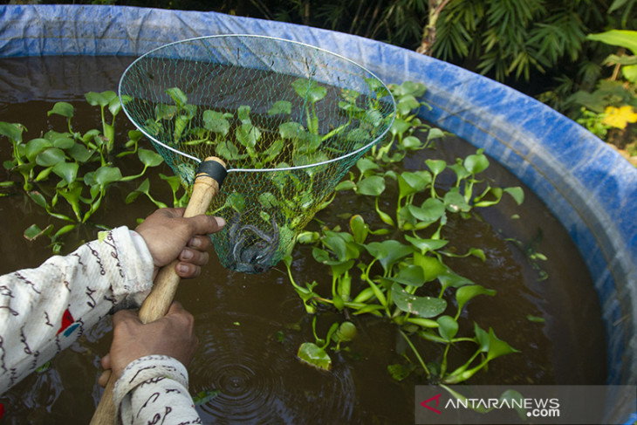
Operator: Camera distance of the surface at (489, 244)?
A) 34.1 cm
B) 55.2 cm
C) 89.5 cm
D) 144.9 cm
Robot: D)
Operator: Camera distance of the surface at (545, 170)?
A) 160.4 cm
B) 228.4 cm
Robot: A)
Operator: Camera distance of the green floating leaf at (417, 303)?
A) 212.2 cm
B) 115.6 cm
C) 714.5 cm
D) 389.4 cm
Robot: B)
